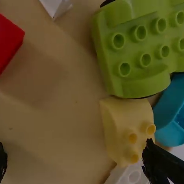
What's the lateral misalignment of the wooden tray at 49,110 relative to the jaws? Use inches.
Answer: left 0.6
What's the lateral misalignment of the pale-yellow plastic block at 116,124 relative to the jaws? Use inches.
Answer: right 1.1
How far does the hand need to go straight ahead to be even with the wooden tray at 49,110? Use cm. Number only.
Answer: 1.9
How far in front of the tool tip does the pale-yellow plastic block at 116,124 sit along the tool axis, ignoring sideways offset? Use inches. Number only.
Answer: 0.5
